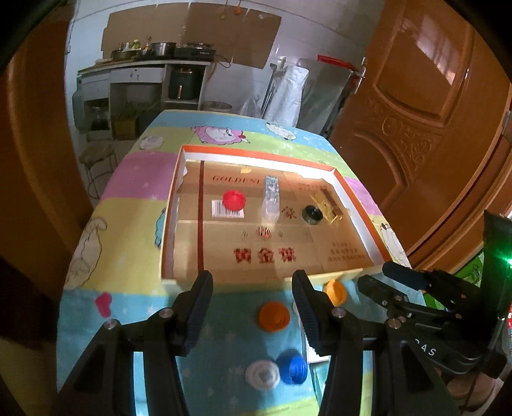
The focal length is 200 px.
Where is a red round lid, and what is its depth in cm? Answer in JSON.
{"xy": [233, 200], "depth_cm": 25.2}
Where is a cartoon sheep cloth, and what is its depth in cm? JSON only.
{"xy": [210, 135], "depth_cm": 39.6}
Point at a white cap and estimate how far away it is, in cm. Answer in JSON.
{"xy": [262, 374], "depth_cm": 13.1}
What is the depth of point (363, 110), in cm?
74.9
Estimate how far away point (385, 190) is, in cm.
63.4
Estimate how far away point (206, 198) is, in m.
0.26
